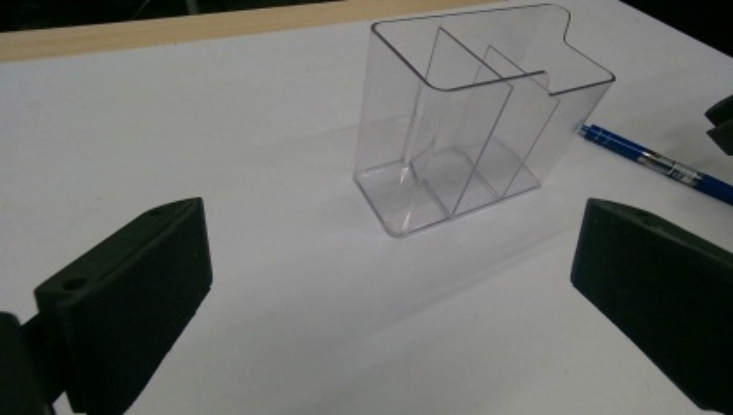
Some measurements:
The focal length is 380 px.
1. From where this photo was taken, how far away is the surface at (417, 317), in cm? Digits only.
19.5
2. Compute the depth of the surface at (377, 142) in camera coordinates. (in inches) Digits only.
8.0
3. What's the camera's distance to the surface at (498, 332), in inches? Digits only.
7.7
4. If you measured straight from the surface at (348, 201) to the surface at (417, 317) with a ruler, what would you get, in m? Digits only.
0.084
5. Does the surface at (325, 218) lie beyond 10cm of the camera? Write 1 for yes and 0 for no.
1
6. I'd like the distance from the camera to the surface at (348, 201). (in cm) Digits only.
23.9
